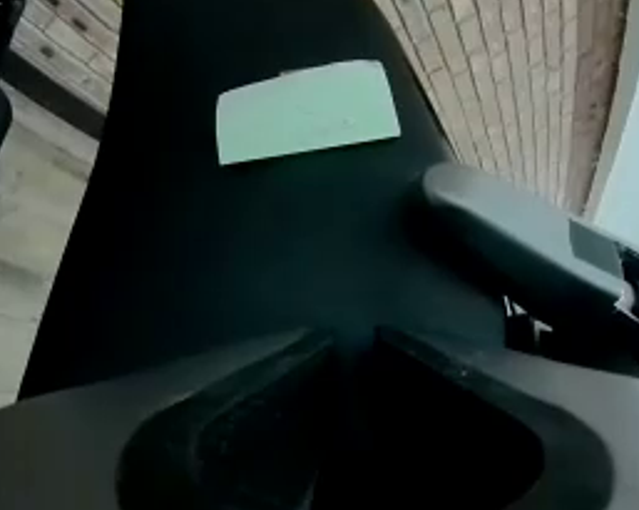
Along the viewing direction, how far away is point (498,157)? A rough figure will do. Reply in plain English. -> I'd say 127cm.
Range to point (620,43)? A rough figure will do. Reply in plain English. -> Close to 79cm.
which one closer to camera, point (635,205) or point (21,143)? Reply in plain English. -> Point (21,143) is closest.
